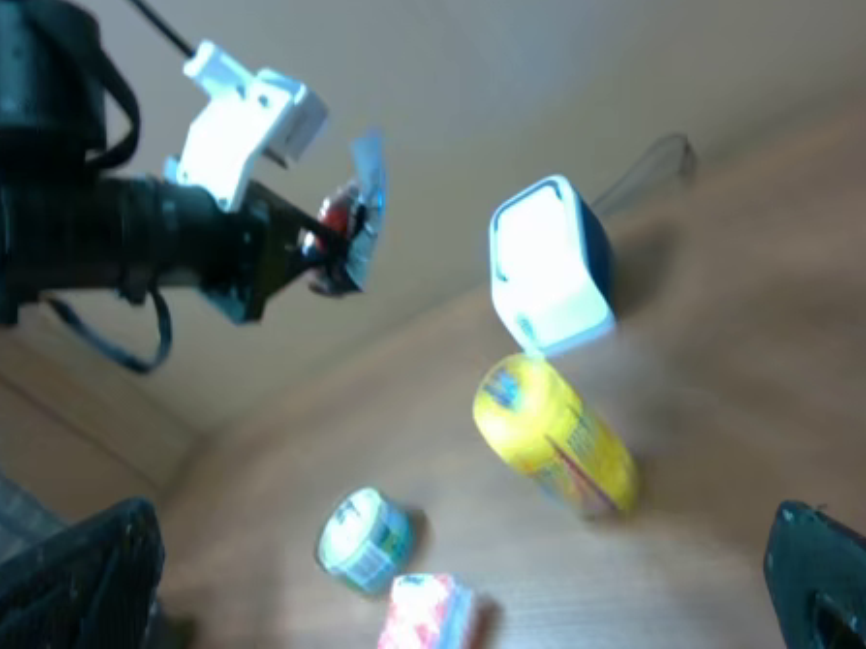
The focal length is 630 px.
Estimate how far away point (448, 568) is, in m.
0.431
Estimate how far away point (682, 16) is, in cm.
50.4
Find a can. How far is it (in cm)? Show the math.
Position in the image: (545, 434)
Opposite edges: (491, 372), (619, 513)
Span in pixels = √((619 - 491)² + (513 - 372)²) = 190 px
Physical span ≈ 11.1 cm
Depth = focal length × physical span / span in pixels = 630 × 11.1 / 190 = 36.8 cm
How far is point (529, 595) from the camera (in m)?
0.367
